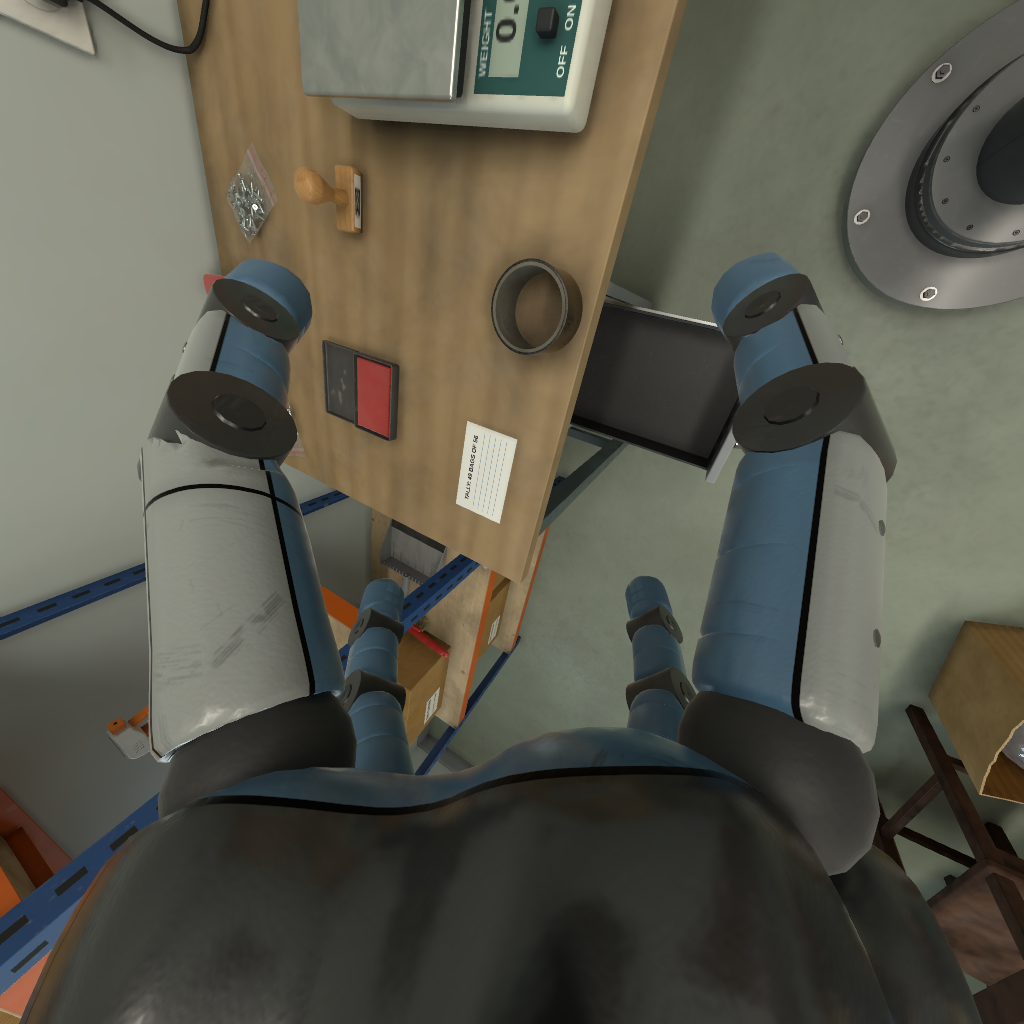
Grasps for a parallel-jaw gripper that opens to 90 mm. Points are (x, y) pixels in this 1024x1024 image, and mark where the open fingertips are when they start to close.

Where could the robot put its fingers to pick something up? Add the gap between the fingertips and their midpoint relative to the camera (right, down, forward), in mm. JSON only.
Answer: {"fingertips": [[318, 227], [330, 152]], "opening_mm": 73, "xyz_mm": [-210, -358, 420]}

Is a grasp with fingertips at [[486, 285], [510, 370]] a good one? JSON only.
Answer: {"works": false, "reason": "slips"}

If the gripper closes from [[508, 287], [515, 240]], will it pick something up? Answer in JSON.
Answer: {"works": false, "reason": "finger_hits_object"}

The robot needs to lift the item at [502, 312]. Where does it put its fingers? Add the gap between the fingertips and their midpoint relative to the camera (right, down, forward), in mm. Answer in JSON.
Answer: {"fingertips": [[544, 285], [550, 250]], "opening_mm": 30, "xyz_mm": [35, -241, 372]}

